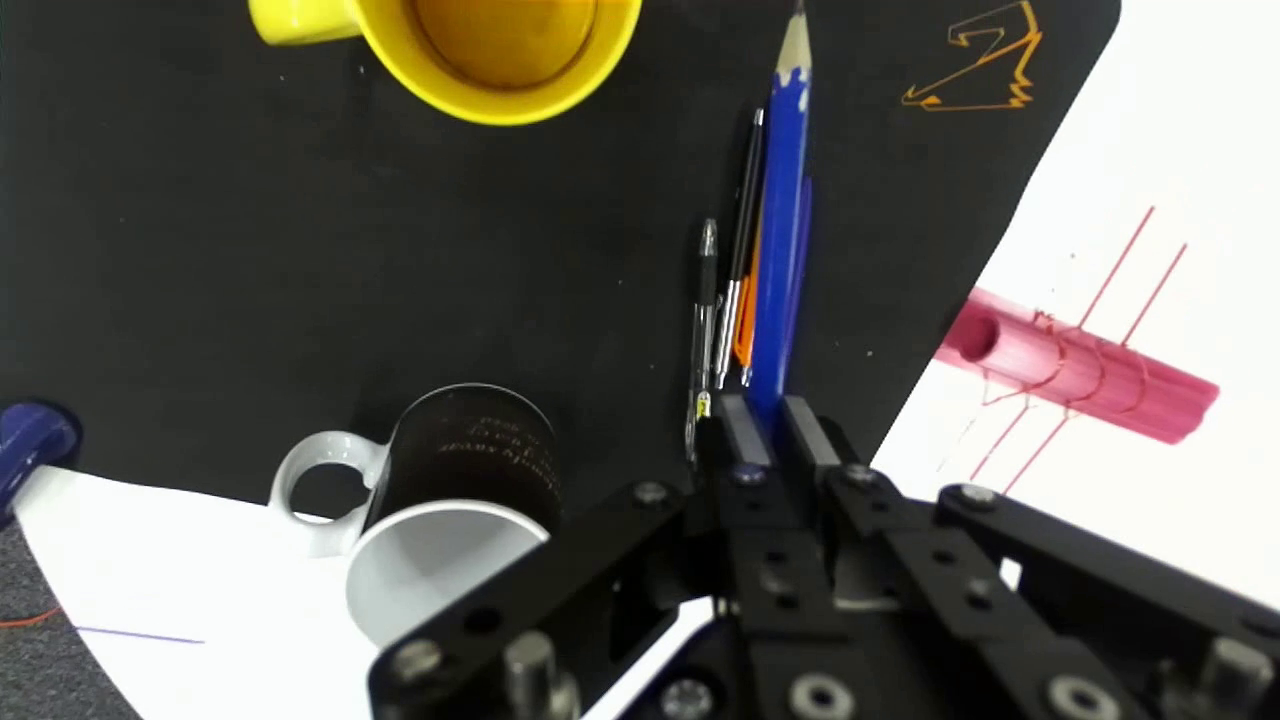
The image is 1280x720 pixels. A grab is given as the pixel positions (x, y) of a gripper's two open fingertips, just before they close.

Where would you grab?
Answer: [[1054, 412], [1101, 335]]

